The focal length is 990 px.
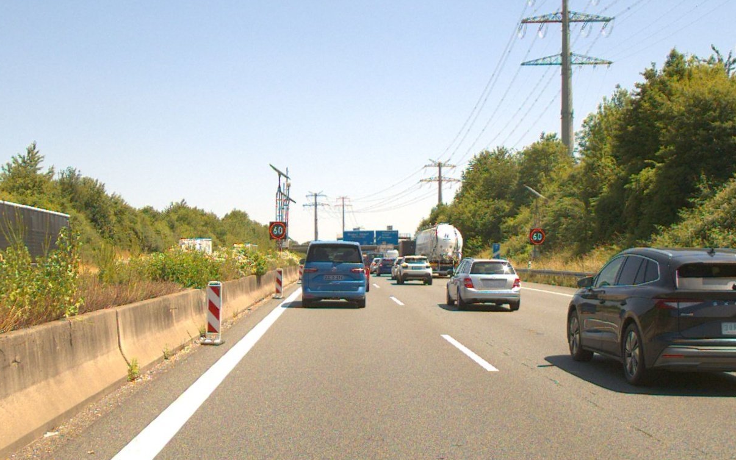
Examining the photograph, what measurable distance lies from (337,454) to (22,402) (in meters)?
2.59

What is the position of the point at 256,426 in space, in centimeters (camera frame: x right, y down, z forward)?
(-99, 166, 866)

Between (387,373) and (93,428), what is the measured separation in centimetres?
501

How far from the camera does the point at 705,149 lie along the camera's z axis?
54839mm

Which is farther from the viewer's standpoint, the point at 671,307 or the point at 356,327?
the point at 356,327

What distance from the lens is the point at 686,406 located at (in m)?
10.2

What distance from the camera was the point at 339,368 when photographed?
13164mm

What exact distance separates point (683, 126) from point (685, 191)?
362cm

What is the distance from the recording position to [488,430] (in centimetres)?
863

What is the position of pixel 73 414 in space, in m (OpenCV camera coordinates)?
(-2.69, 1.61, 8.90)

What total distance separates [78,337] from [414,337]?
9149 mm

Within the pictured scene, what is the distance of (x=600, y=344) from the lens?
13503 mm

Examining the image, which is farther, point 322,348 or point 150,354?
point 322,348

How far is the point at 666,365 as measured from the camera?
36.7ft

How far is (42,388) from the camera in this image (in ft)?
27.8

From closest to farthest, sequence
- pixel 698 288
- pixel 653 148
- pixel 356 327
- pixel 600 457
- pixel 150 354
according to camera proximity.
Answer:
pixel 600 457 → pixel 698 288 → pixel 150 354 → pixel 356 327 → pixel 653 148

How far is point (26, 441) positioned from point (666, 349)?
6987mm

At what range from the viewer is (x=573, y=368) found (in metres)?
13.5

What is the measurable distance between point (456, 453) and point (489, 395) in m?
3.46

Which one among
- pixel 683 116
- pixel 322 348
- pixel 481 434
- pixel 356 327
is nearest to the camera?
pixel 481 434

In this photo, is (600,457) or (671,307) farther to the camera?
(671,307)

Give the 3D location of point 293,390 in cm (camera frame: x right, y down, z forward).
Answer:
(-84, 172, 1107)

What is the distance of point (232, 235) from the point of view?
27401 millimetres
